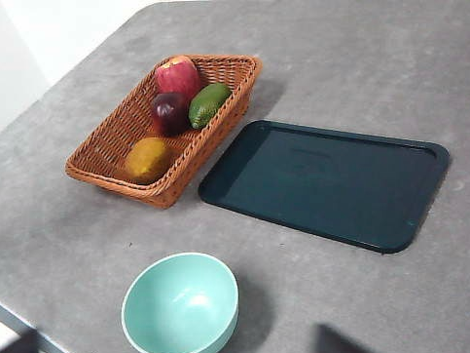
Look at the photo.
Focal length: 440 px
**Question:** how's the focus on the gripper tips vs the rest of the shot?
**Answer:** Tips blurry, rest fairly clear

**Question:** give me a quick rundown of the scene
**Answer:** A grey tabletop holds a brown wicker basket with several pieces of fruit or produce in it. Next to it is a flat dark tray with nothing on it, and a light turquoise bowl sits nearer the camera. Blurry dark shapes show at the bottom edge.

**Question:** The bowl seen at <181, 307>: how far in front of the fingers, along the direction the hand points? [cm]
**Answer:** About 31.4 centimeters.

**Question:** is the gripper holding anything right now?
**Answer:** No, it doesn't appear to be holding or touching anything.

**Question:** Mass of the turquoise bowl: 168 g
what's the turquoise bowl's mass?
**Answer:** 168 g

